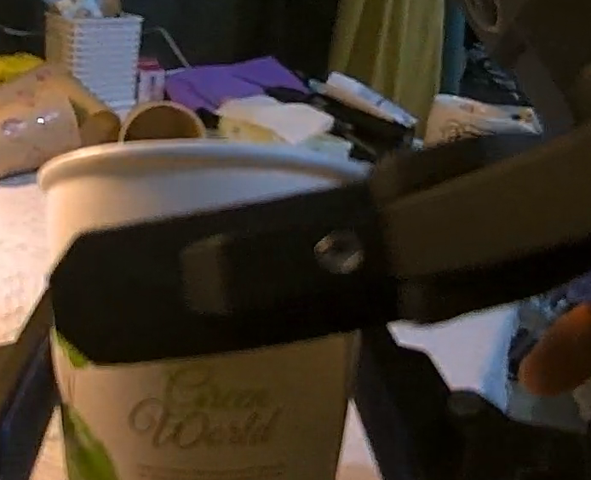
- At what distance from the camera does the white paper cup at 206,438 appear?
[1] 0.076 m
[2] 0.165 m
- 1
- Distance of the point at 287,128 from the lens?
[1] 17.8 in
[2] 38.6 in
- 1
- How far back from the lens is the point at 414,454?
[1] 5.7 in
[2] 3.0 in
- 2
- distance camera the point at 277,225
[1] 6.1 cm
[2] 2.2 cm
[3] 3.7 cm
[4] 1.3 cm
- 1
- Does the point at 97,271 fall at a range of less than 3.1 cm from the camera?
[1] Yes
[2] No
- 2
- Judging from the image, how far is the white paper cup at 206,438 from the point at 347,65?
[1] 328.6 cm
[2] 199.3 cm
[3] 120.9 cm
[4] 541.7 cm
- 3
